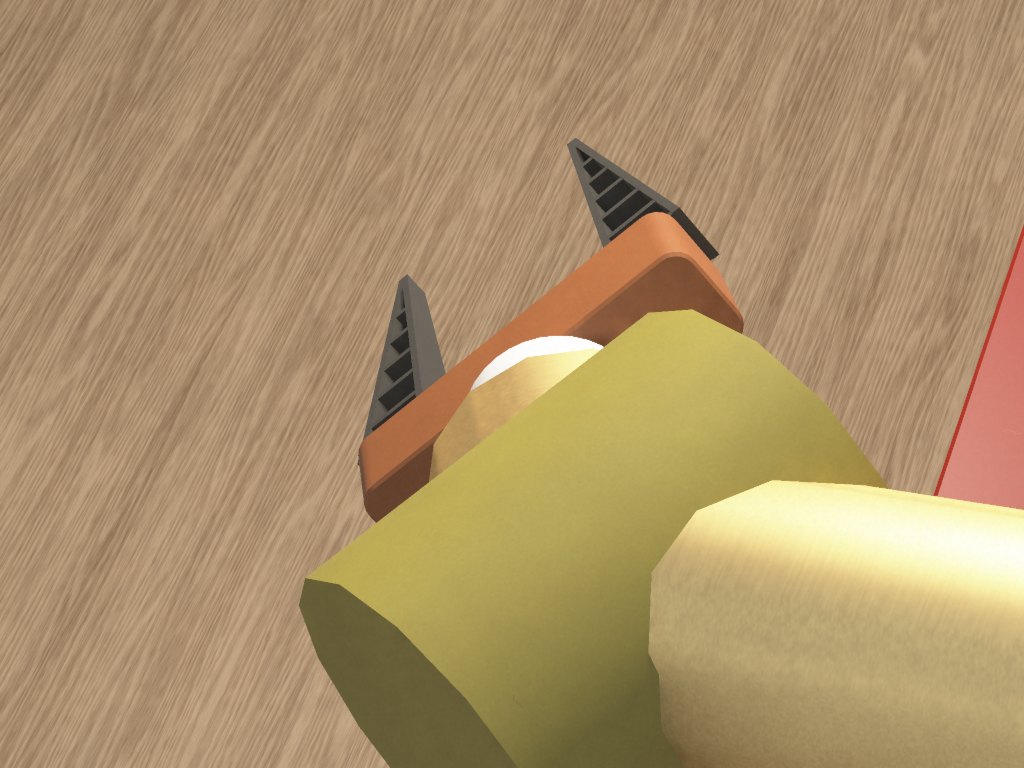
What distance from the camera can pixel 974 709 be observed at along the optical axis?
0.509m

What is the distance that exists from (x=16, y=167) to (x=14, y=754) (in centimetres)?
61.7

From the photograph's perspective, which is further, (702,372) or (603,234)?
(603,234)

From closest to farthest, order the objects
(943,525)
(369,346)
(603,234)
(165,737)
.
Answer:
(943,525) → (603,234) → (165,737) → (369,346)

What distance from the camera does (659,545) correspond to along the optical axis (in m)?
0.559

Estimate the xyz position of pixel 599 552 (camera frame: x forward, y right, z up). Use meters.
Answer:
(0.557, 0.020, -0.038)

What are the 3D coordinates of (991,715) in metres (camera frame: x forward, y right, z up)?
(0.506, 0.099, -0.068)

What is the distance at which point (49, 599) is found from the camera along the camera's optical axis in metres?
2.139

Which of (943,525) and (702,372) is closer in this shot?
(943,525)

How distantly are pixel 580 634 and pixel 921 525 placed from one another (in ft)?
0.261

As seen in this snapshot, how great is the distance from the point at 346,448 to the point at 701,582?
1.678 m

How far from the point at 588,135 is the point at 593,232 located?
11.6 centimetres

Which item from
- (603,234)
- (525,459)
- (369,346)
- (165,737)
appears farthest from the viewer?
(369,346)

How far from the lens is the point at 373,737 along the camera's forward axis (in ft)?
2.064

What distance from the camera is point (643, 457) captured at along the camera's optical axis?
0.570 metres

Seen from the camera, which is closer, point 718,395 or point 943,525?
point 943,525

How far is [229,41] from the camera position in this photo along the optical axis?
2.466 metres

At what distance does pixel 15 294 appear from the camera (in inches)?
90.83

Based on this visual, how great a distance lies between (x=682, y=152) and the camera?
2388 mm

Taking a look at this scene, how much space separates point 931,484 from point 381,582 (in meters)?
1.682

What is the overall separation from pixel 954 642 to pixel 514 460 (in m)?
0.119

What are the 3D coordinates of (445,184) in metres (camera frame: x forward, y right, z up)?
(2.370, -0.064, 0.193)

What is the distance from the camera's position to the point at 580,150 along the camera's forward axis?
83.4 cm
